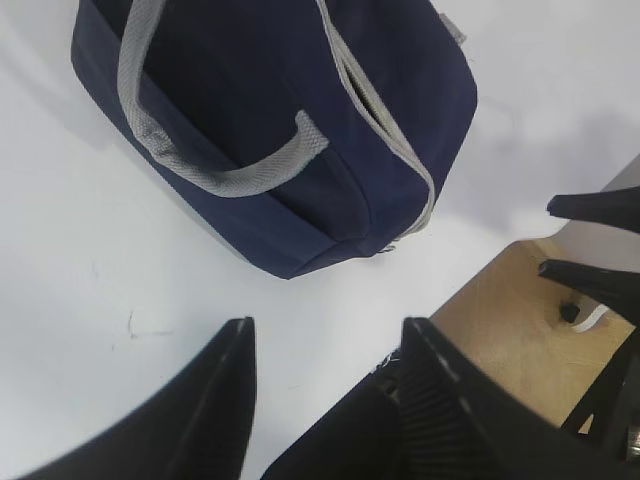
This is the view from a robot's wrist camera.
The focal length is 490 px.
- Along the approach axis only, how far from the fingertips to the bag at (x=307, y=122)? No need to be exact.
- Approx. 5 in.
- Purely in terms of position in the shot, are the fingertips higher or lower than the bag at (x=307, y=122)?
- Lower.
